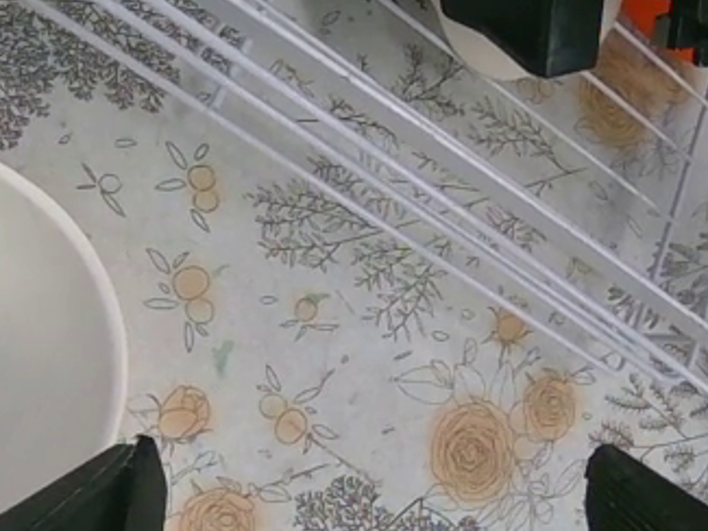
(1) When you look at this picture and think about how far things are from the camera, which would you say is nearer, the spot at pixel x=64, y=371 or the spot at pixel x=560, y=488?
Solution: the spot at pixel x=64, y=371
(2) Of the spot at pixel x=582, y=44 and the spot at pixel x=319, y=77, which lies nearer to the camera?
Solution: the spot at pixel x=582, y=44
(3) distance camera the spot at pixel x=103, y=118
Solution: 314 millimeters
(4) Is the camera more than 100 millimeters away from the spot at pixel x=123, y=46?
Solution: yes
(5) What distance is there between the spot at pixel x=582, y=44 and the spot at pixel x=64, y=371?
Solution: 174 millimeters
